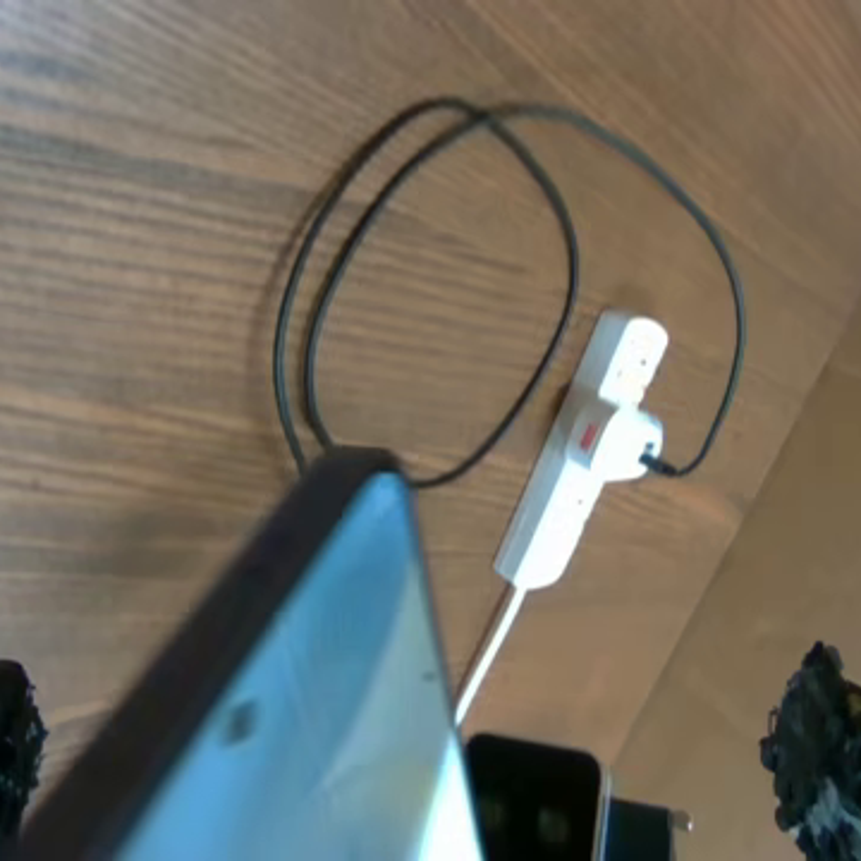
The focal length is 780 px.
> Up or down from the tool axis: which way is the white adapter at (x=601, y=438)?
down
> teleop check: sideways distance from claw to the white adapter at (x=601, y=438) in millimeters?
115 right
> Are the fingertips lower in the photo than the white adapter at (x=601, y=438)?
yes
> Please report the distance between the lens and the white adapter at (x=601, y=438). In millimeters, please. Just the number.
498
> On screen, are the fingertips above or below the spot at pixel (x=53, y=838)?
above
